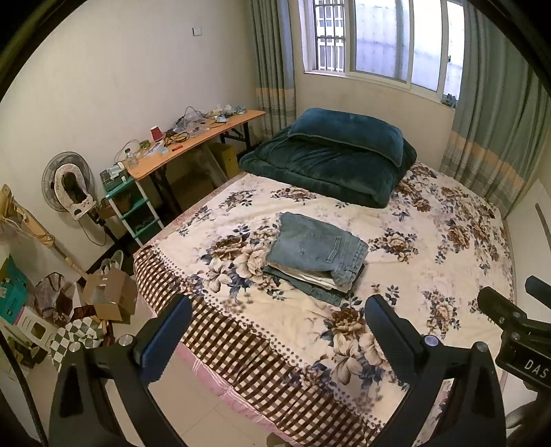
Input: how wide would u say the back pocket at pixel (318, 247) is
Use a full sentence.
Output: Side to side, the width of the back pocket at pixel (318, 247) is about 12.9 cm.
Input: What's the range from the camera to the floral blanket at pixel (307, 360)? Use a full sentence.
Output: Looking through the camera, the floral blanket at pixel (307, 360) is about 56.5 cm away.
